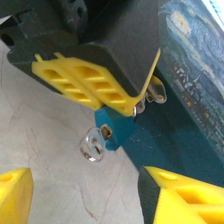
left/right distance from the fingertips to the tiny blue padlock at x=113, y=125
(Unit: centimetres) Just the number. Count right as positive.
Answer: 1.5
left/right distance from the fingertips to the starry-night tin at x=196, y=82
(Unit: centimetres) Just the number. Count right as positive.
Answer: 7.5
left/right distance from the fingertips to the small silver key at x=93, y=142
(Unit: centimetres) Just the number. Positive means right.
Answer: 0.4
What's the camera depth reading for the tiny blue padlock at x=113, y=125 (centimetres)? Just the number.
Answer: 10.6
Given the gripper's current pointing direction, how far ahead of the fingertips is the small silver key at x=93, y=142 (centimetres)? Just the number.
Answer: 1.4
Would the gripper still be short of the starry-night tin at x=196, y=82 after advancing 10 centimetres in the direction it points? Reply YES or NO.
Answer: NO.
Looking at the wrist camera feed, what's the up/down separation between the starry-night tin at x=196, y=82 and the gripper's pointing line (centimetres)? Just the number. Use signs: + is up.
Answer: 2.6
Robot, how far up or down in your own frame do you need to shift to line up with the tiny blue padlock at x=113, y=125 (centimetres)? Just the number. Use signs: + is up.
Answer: 1.5
